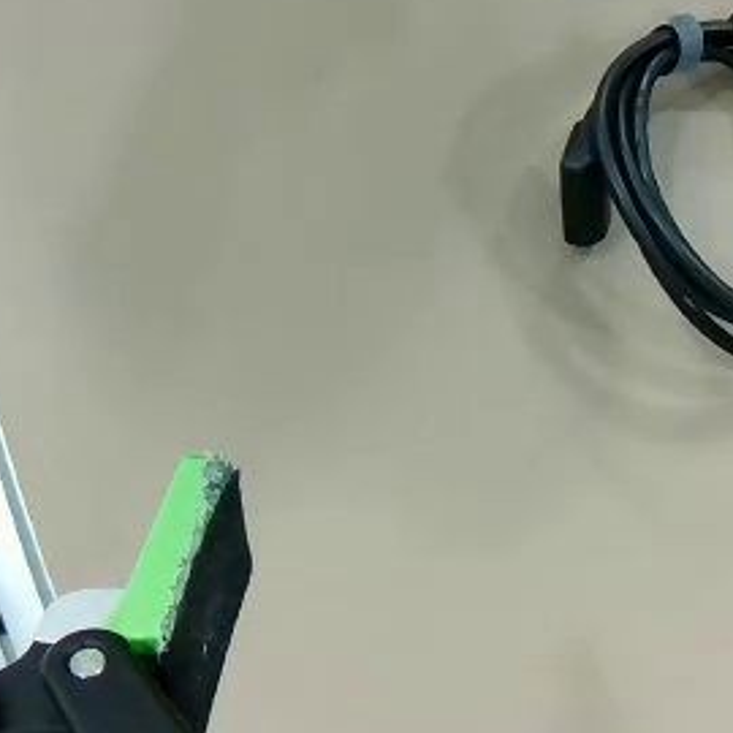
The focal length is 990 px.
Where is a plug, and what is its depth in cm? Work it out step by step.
Location: (582, 180)
Edge pixels: (585, 118), (585, 248)
Apparent size = 248 - 118 = 130 px
Actual size ≈ 4.9 cm
Distance = focal length × actual size / apparent size = 990 × 4.9 / 130 = 37.3 cm
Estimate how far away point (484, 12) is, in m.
0.406
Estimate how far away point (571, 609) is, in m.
0.326
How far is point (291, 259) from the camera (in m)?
0.358
